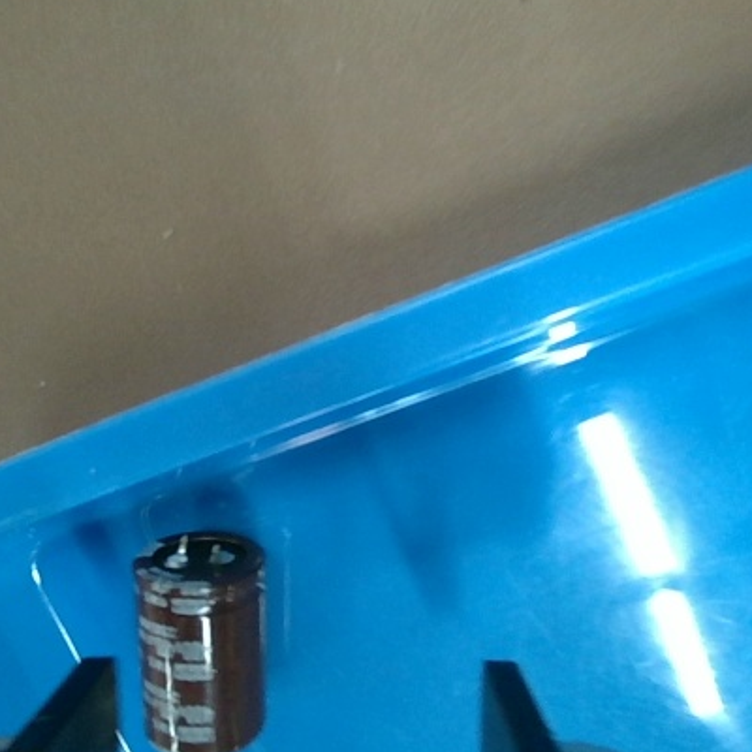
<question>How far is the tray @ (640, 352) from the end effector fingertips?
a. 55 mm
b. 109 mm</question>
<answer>b</answer>
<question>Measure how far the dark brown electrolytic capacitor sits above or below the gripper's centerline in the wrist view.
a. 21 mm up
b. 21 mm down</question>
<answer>a</answer>
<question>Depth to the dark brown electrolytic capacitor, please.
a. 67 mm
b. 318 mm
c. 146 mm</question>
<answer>c</answer>
